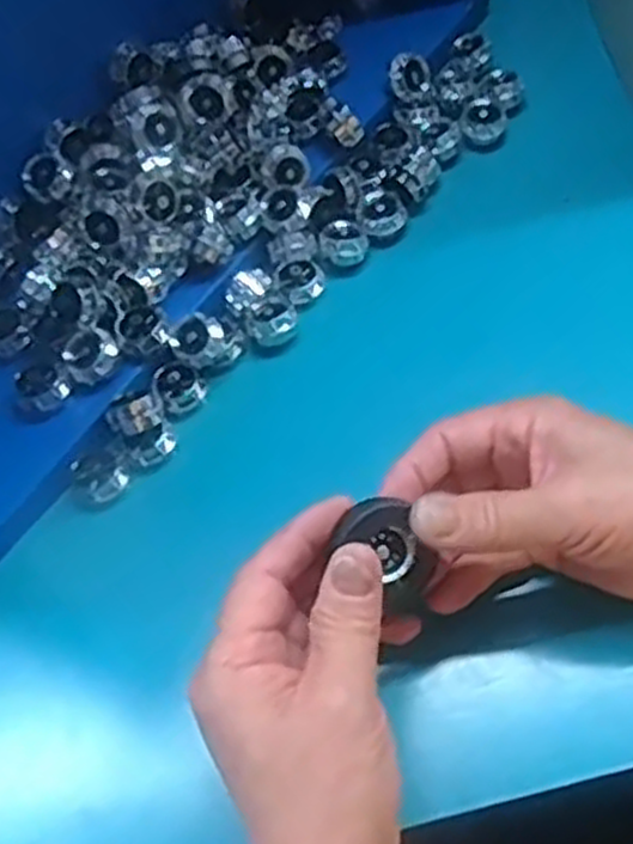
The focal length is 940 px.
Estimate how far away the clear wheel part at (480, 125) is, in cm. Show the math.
Edge pixels: (482, 96), (482, 149)
Physical size ≈ 2.8 cm
Size in pixels = 149 − 96 = 53 px
Depth = focal length × physical size ÷ size in pixels = 940 × 2.8 ÷ 53 = 49.7 cm
